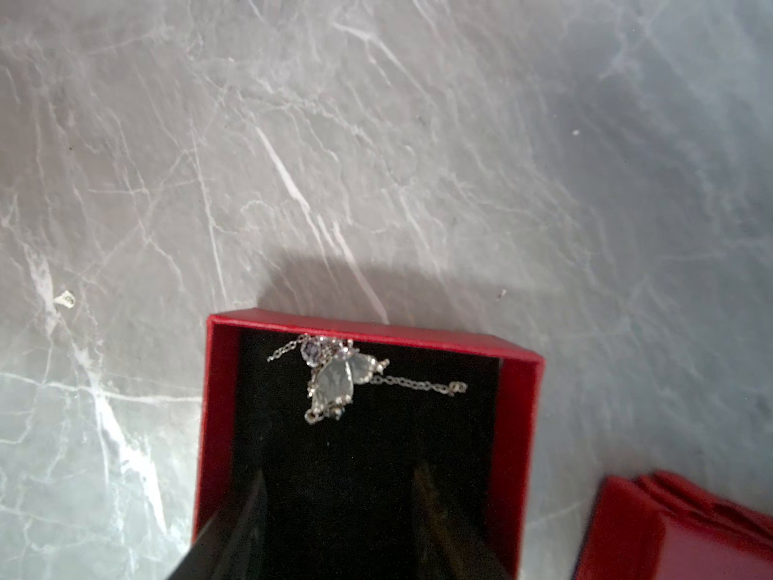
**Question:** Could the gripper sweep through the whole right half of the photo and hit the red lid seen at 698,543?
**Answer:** Yes

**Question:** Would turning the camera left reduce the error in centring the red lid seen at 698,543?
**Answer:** No

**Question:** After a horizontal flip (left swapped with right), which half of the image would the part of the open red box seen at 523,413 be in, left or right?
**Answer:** Left

